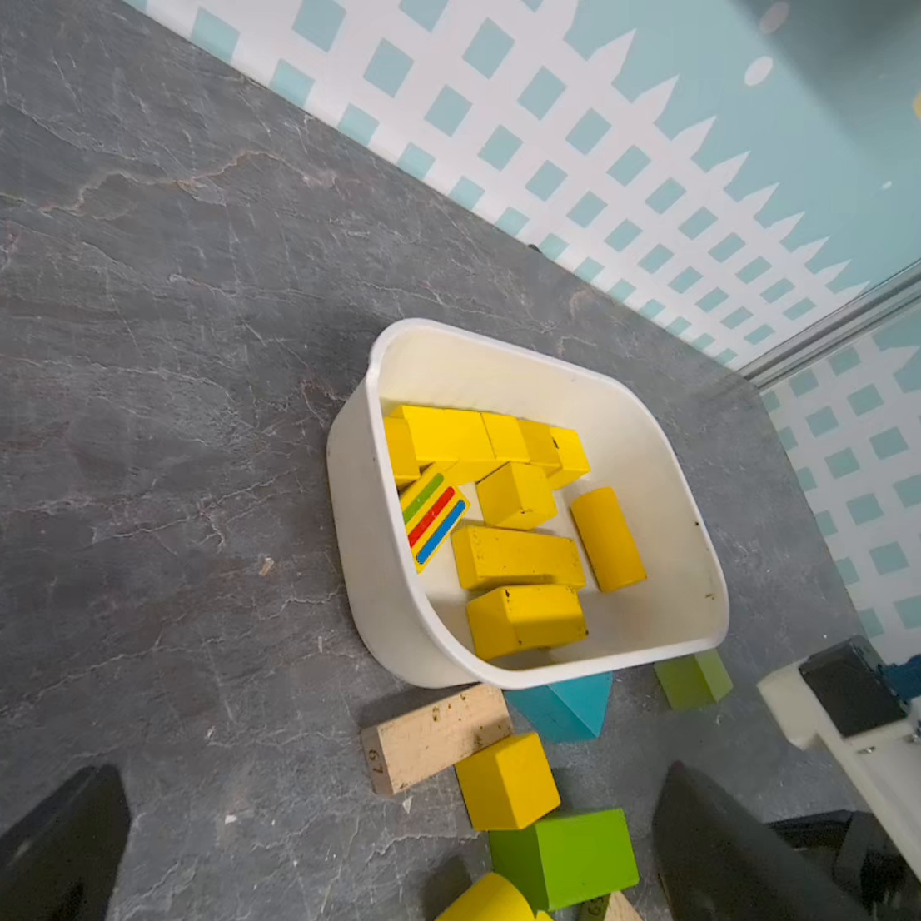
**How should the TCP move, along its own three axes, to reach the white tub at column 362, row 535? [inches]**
left by 0.4 inches; down by 1.5 inches; forward by 5.5 inches

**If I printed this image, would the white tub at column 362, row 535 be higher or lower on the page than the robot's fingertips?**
higher

